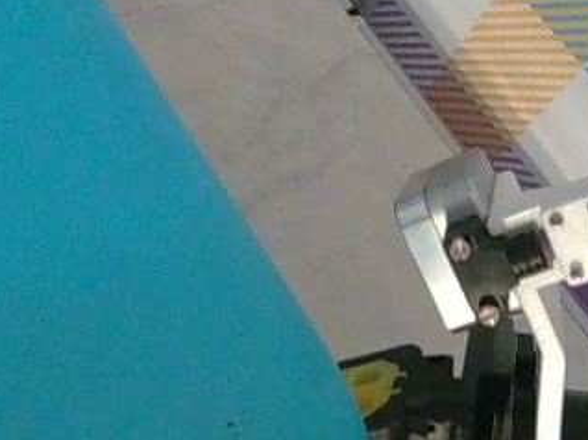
Measured from the camera, the point at 477,352 is 22.1cm away.
The camera sees the point at 476,73 at a depth of 56.9cm.
When the point at 477,6 and the point at 437,241 are compared by camera distance, the farther is the point at 477,6.
Ranking the point at 511,215 and the point at 281,111 by depth, the farther comes out as the point at 281,111.
The range from the camera to the point at 457,311 is 18.3cm.
